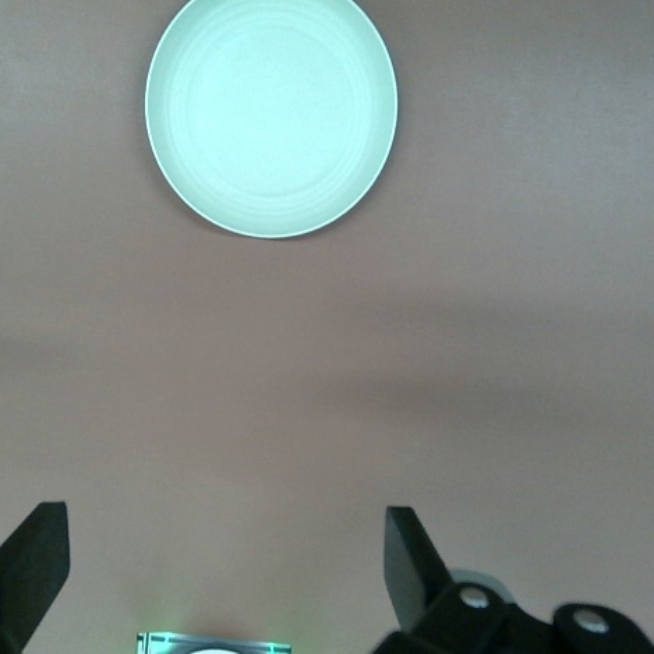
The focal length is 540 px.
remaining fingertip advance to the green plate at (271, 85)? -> 36 cm
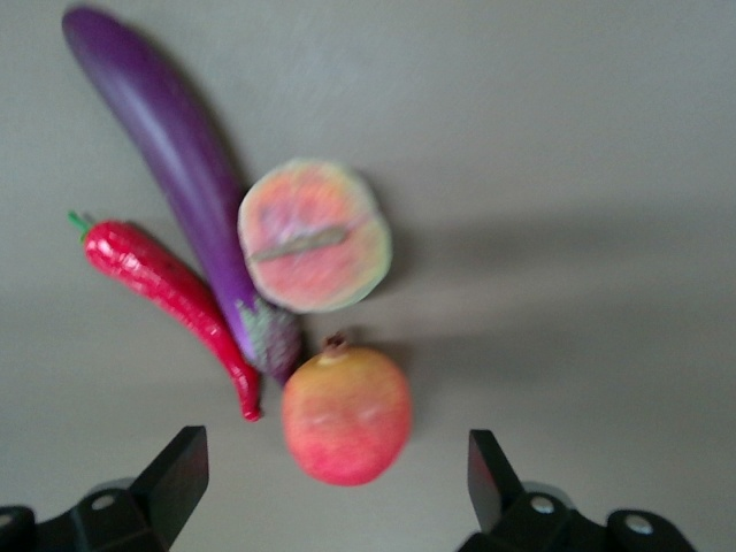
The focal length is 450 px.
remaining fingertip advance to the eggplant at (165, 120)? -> 8 cm
